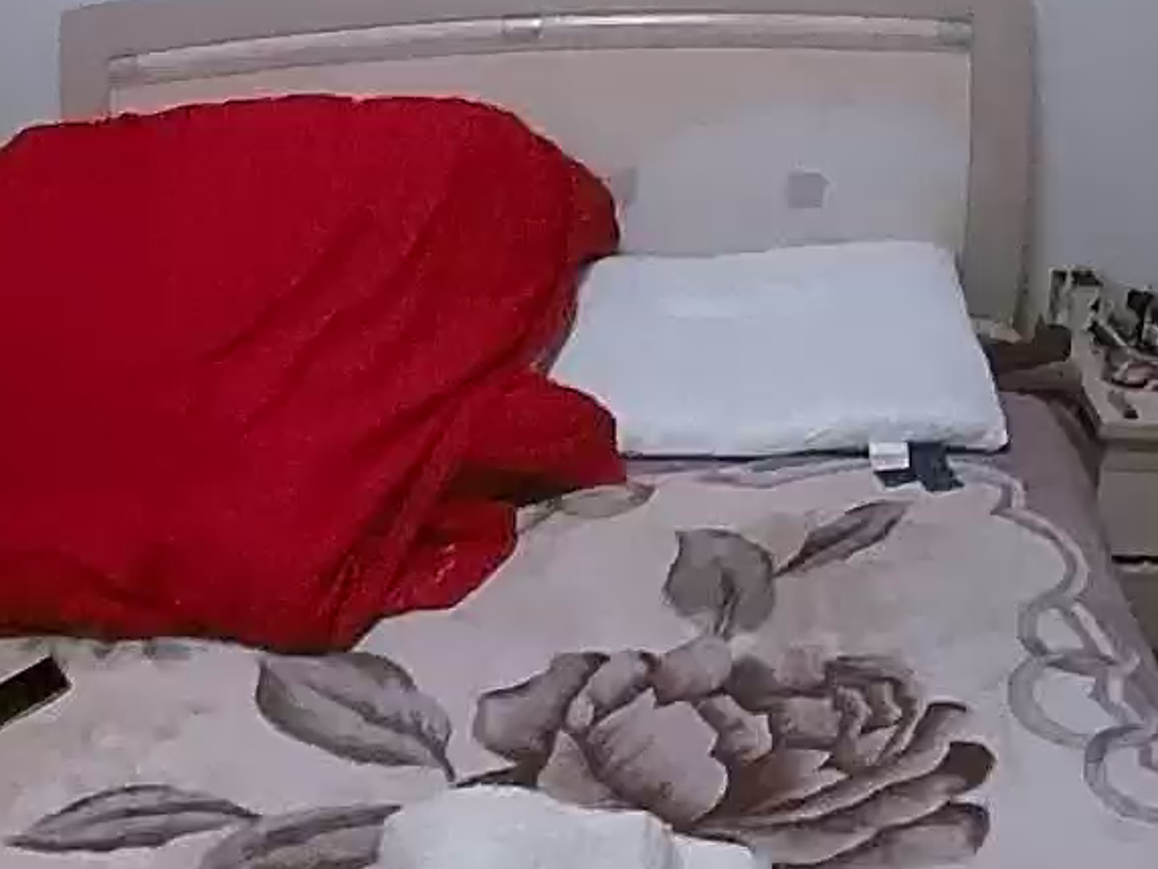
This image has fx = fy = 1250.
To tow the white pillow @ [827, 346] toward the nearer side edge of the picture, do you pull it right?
Yes
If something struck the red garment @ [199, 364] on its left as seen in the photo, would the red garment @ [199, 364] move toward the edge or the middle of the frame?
The middle
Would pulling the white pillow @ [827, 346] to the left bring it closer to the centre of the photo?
Yes
